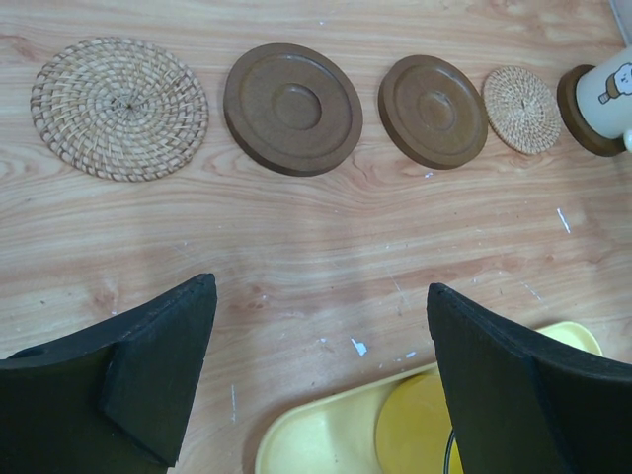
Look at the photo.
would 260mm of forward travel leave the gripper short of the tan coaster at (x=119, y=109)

no

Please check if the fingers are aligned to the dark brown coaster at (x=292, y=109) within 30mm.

no

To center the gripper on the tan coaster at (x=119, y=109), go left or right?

left

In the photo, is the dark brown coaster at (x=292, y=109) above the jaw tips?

yes

